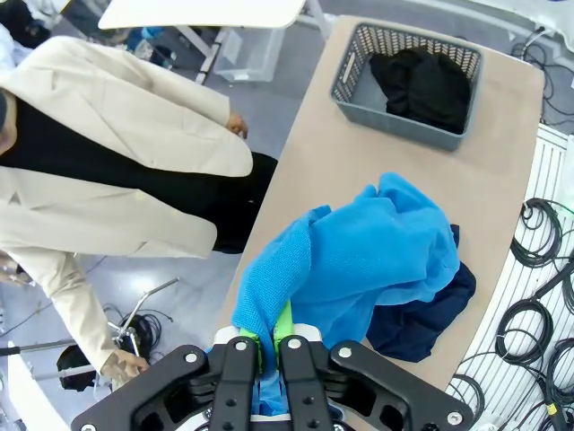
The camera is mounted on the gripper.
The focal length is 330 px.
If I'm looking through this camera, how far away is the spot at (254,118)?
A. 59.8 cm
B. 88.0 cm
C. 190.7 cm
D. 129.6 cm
C
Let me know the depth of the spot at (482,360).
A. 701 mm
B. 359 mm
A
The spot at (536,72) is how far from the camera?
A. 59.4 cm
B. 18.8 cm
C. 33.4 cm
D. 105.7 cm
A
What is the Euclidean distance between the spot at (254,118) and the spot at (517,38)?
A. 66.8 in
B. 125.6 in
A
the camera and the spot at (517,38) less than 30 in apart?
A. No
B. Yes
A
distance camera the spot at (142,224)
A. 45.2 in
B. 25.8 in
B
